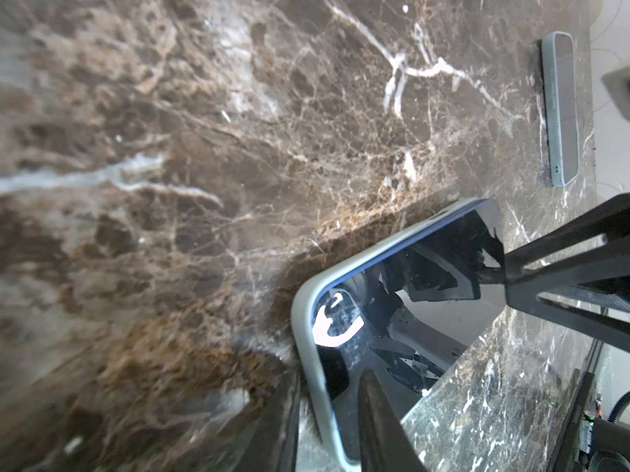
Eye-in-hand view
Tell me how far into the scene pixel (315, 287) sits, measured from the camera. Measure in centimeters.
approx. 9.4cm
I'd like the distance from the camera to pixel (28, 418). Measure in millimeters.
approx. 62mm
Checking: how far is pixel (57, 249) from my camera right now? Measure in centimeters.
approx. 6.5cm
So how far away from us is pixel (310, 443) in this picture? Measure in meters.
approx. 0.105m
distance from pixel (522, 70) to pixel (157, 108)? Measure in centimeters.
approx. 30.4cm
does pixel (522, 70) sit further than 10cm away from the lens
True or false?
true
